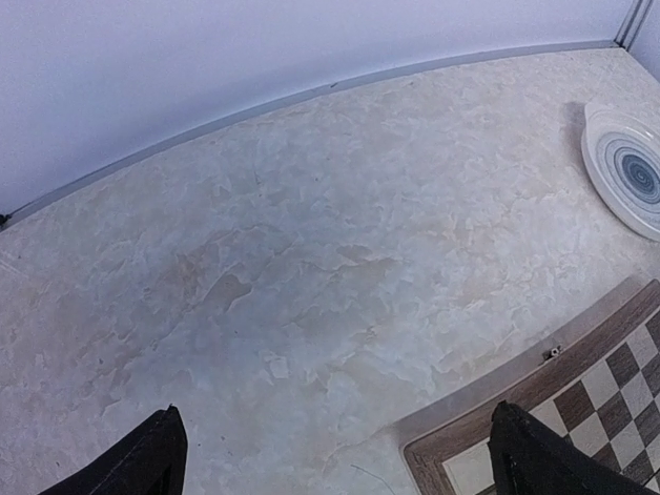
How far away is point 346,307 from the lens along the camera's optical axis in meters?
0.292

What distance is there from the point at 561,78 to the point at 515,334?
1.291ft

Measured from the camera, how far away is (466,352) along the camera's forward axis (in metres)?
0.269

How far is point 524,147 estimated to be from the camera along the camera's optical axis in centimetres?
36.2

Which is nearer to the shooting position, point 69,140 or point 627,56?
point 69,140

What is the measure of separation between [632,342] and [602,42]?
0.613 metres

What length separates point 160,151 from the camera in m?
0.383

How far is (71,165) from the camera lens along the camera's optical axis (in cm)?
38.1

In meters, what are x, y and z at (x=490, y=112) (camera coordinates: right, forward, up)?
(0.187, 0.387, 0.157)

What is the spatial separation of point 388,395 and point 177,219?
24.8 cm

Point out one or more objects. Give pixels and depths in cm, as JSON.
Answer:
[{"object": "plate", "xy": [630, 169], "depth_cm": 33.3}]

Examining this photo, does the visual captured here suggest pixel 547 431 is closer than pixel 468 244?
Yes

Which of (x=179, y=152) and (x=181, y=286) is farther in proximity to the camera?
(x=179, y=152)

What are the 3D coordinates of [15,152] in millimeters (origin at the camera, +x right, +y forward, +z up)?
(-376, 321, 113)

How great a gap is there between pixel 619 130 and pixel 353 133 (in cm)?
35.0

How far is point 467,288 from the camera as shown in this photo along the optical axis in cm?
29.3

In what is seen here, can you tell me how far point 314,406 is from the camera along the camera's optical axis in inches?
10.14

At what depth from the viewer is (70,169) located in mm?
385
